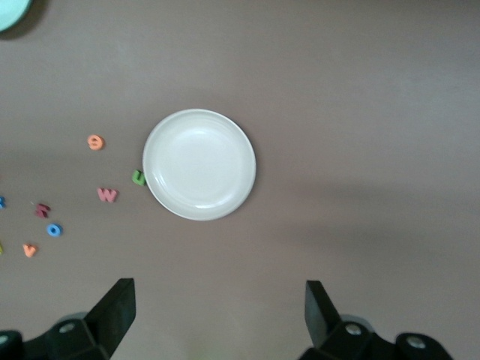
(1) what's the in-plane offset to the beige plate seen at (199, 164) from the tool tip's line
Reply in plain English.
Solution: To point right at the beige plate, I need to shift 6 centimeters left and 5 centimeters up.
(2) How far is the beige plate from me, looking through this camera? Reply in plain English.
Solution: The range from the camera to the beige plate is 53 centimeters.
